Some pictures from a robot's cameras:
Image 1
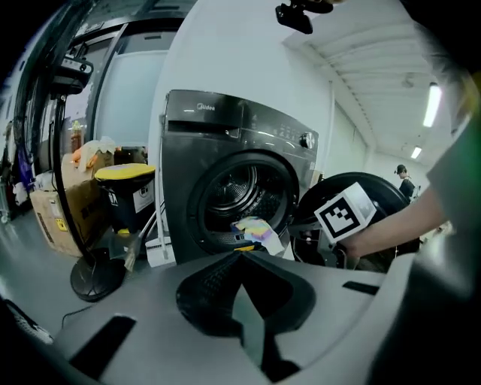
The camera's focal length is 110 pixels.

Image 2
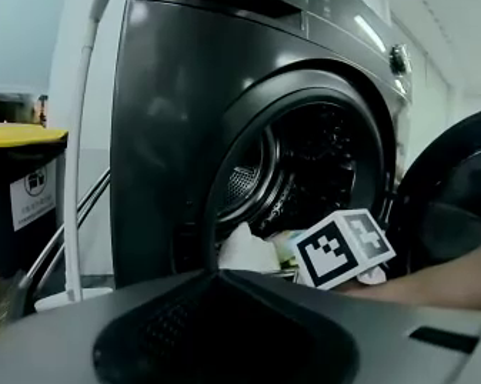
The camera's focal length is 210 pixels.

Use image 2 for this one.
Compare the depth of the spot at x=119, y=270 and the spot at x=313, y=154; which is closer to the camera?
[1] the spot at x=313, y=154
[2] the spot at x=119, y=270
[2]
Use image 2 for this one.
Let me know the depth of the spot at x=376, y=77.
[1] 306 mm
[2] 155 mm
[1]
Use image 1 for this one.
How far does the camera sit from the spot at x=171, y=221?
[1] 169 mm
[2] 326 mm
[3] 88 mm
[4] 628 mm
[2]
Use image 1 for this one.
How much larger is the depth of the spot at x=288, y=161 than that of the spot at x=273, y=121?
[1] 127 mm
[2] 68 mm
[2]
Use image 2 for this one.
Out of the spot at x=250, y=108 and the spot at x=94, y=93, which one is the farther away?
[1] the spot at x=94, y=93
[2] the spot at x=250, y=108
[1]
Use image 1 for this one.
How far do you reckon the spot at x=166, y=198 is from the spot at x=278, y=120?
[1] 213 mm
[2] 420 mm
[2]
